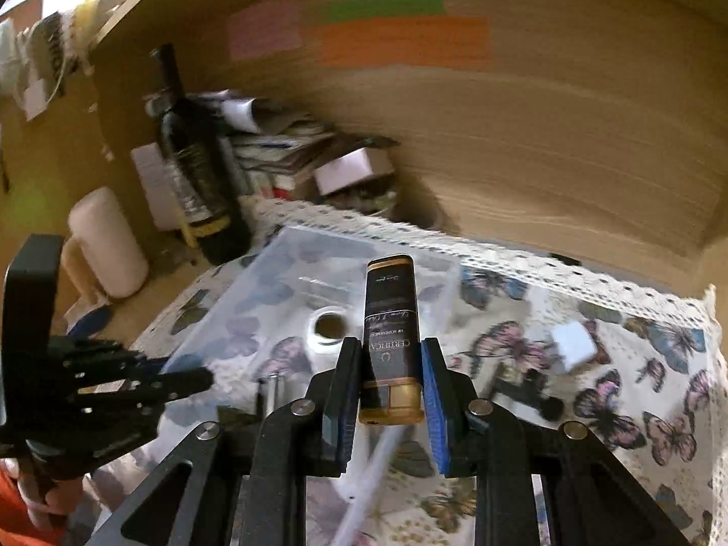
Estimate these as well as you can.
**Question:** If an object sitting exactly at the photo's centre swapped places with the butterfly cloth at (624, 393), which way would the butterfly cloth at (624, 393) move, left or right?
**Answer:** Left

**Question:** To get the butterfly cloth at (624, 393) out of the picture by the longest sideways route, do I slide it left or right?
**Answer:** Left

